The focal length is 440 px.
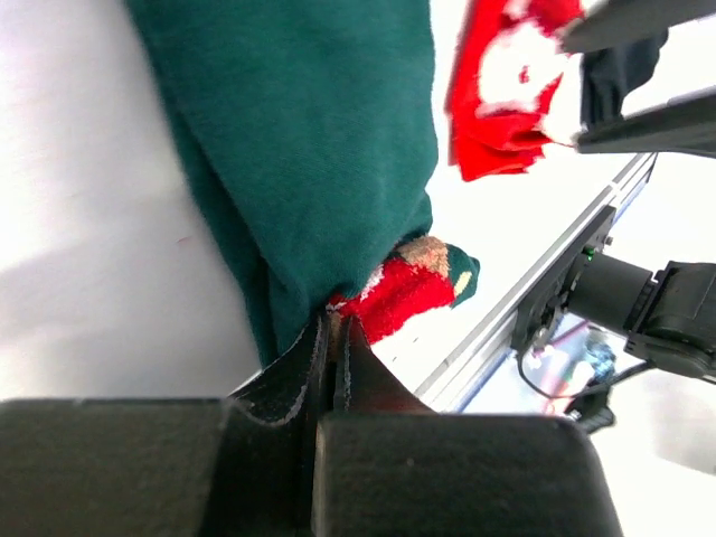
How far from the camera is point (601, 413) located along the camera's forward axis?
2.447ft

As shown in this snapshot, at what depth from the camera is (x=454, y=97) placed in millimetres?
160

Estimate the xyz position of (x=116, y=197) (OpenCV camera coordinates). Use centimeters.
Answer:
(-5.0, -1.5, 9.0)

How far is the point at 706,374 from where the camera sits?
1.066 ft

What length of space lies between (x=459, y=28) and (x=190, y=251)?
120 millimetres

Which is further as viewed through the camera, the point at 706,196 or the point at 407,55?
the point at 706,196

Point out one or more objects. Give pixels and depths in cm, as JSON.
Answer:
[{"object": "dark teal sock", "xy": [313, 145], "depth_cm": 11.0}]

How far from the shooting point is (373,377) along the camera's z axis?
91 mm

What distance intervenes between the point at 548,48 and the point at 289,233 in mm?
151

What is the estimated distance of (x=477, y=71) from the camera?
15.8 centimetres

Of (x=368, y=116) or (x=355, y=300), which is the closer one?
(x=368, y=116)

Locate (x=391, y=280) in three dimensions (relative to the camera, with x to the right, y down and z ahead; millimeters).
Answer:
(12, 3, 147)

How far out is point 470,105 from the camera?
0.542 feet

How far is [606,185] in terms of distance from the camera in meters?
0.429

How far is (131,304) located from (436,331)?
0.176 m

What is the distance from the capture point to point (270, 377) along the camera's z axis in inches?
3.57

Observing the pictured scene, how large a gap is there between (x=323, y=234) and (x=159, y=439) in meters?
0.091

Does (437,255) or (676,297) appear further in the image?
(676,297)
